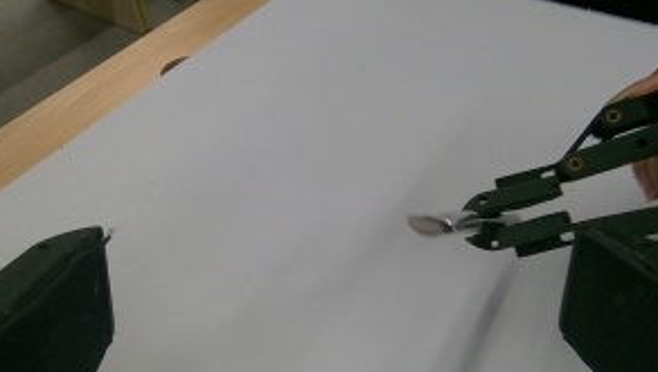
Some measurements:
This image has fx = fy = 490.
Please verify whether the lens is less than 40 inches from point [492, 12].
Yes
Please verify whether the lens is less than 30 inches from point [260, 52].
Yes
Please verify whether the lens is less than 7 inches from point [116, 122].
No
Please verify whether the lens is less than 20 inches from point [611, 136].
Yes
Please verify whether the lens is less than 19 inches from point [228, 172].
Yes
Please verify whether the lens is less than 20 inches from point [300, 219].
Yes
